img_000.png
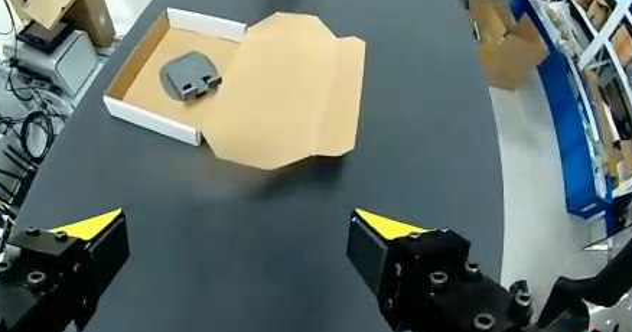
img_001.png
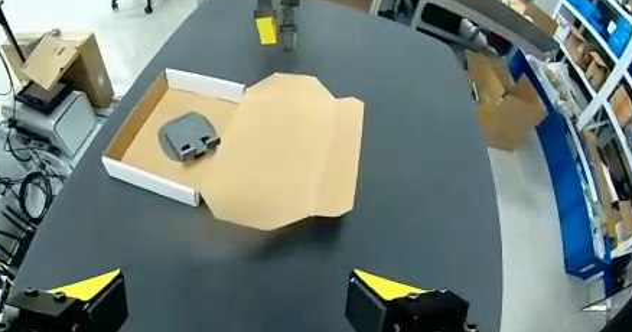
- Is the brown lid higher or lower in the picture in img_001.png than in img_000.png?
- Lower.
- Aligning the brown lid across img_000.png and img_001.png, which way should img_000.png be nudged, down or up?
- Down.
